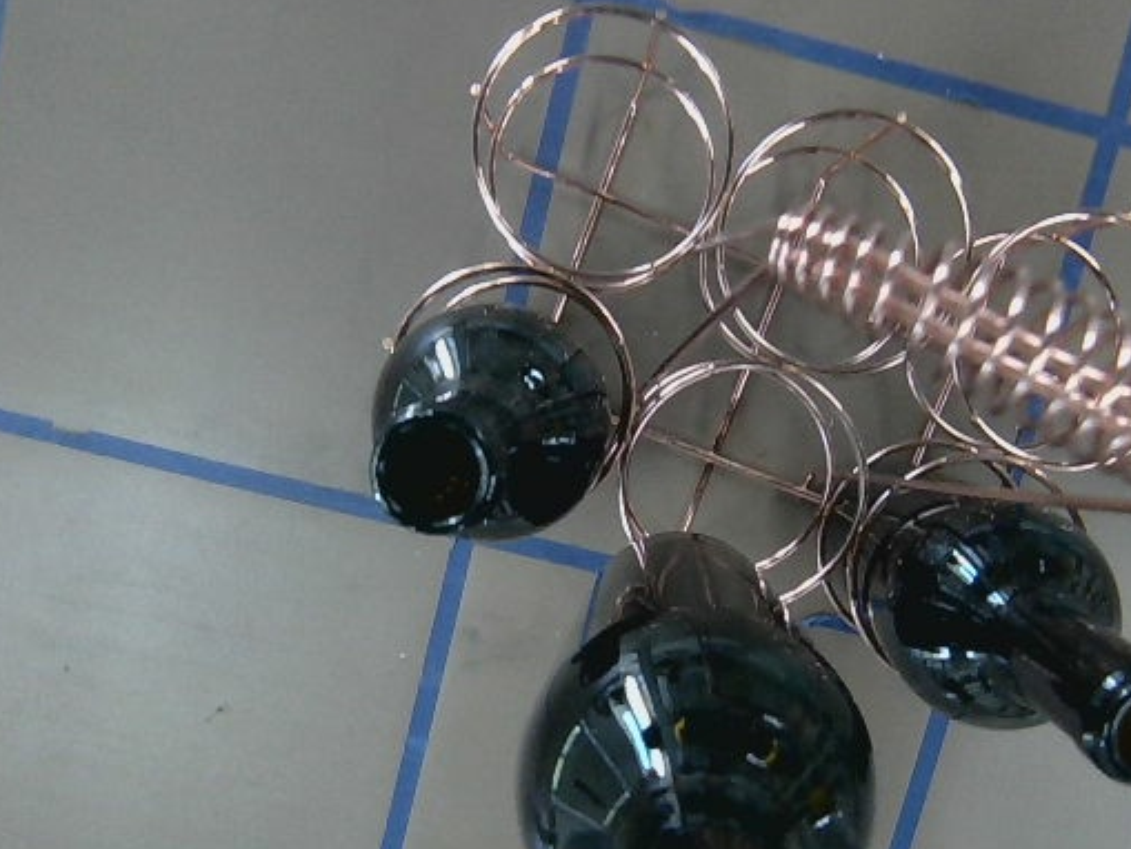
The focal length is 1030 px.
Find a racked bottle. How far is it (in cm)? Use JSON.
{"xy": [987, 603], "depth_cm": 29.9}
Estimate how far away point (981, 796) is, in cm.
49.2
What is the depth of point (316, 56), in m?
0.436
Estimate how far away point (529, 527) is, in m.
0.307
